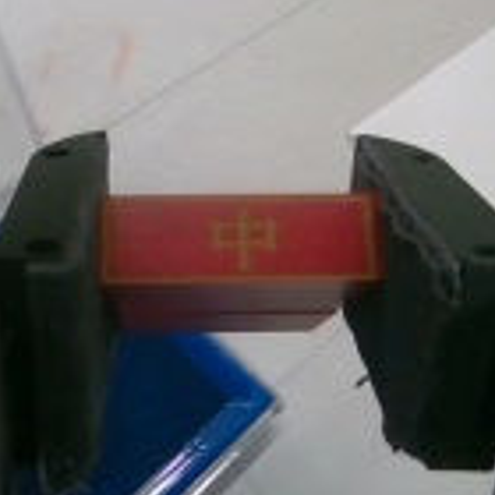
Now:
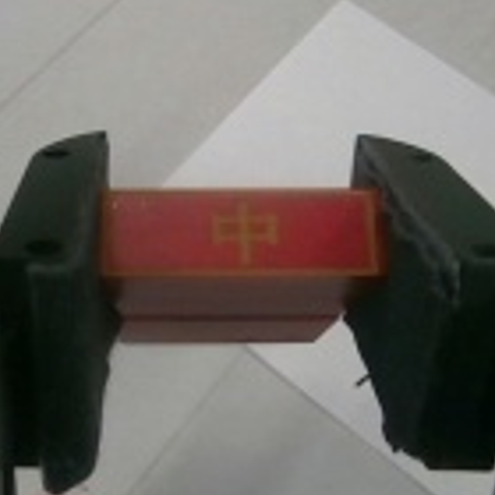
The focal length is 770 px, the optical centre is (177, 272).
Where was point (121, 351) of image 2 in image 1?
hidden
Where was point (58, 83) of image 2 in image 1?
[315, 15]
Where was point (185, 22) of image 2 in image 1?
out of view
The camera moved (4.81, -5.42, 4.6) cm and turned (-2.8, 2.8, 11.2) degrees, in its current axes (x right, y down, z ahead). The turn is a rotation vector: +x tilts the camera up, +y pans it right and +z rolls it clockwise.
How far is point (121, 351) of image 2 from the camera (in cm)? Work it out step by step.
Same point in image 1: hidden, so can't triangulate
Estimated depth ≈ 18.4 cm
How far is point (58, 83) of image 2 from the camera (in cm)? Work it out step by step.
Same point in image 1: (315, 15)
Lens distortion: small
With the camera's turn undone = (315, 15) rotated by (2.8, -2.8, -11.2) degrees = (222, -44)
Shift in x = 222 - 58 = 164 px
Pixels from centre = 222 - 177 = 45 px
Depth = (focal length × move right - pixels from centre × move ahead) / shift = (770 × 4.81 - 45 × 4.6) / 164 = (3703.7 - 207) / 164 = 3496.7 / 164 = 21.3 cm
